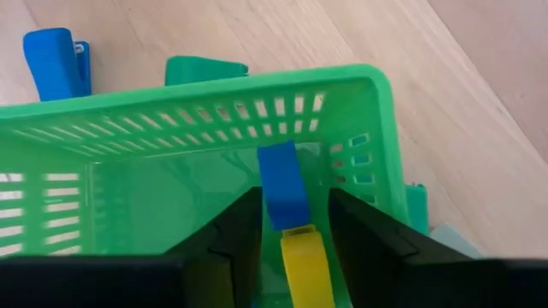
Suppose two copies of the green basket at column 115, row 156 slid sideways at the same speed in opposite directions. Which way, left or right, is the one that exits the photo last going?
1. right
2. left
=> 1
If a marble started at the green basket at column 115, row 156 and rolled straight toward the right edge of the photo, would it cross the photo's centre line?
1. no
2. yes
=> 2
